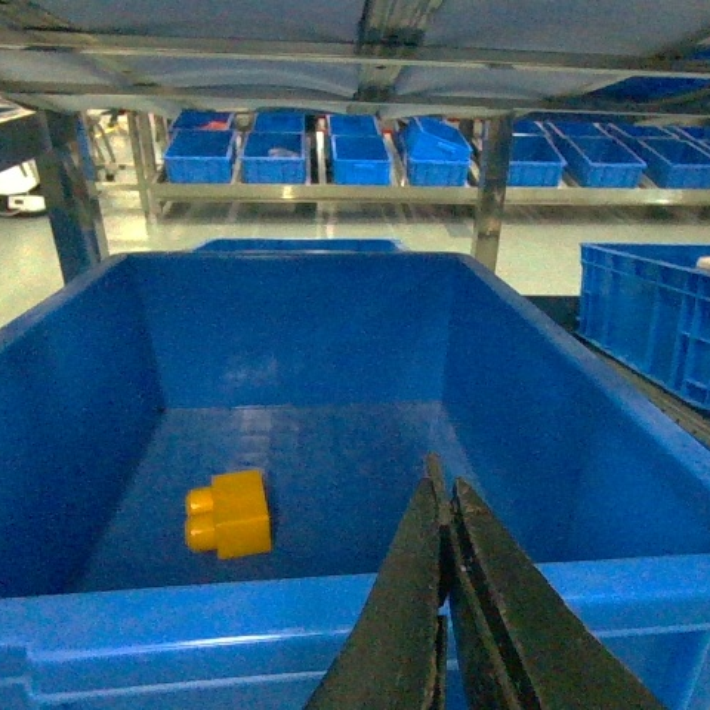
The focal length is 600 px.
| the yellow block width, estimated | 2.4 inches |
